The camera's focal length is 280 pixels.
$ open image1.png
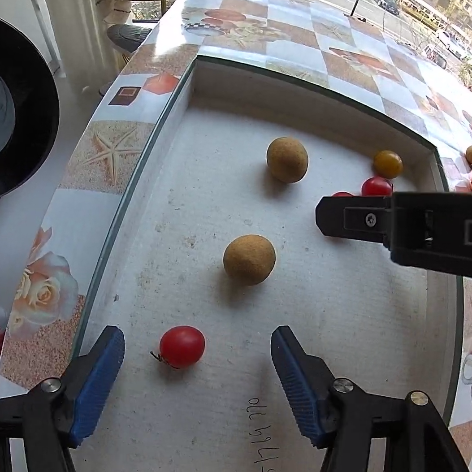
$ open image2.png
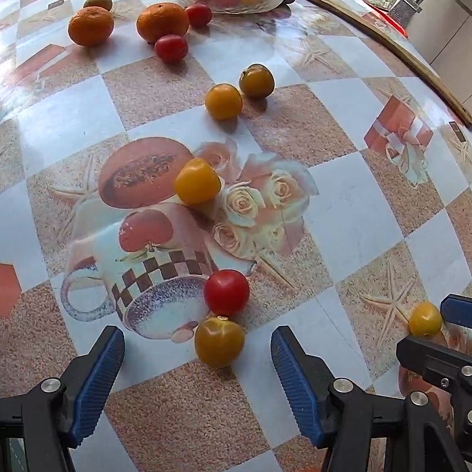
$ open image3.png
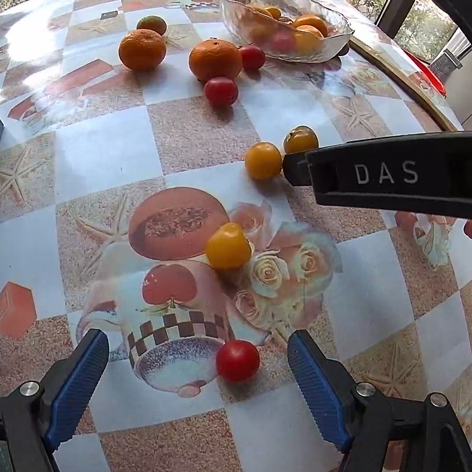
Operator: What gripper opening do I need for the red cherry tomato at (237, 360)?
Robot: Around 1.9 cm.
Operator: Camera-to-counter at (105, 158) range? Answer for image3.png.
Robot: Around 15.4 cm.
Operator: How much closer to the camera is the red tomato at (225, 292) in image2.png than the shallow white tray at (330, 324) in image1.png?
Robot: 2.6 cm.
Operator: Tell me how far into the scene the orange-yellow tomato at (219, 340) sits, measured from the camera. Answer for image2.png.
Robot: Around 10.7 cm.
